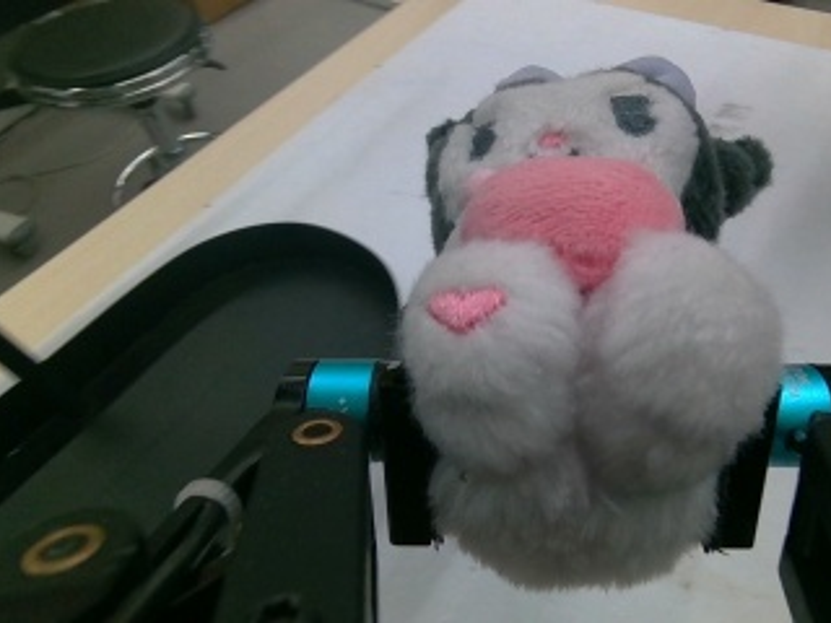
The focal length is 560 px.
What's the real length of the plush toy, longest dimension? Answer: Somewhere around 3.0 in.
For a 0.8 in opening, is the plush toy narrow enough? Answer: No
